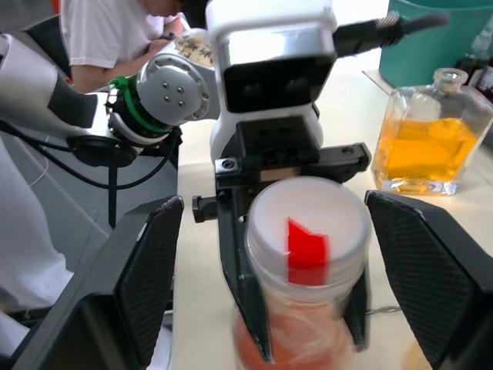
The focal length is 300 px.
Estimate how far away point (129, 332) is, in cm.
6.3
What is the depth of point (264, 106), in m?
0.135
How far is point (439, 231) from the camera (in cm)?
6.8
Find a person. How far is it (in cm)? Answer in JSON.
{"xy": [116, 31], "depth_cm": 84.4}
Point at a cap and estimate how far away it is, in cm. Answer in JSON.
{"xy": [308, 232], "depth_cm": 8.7}
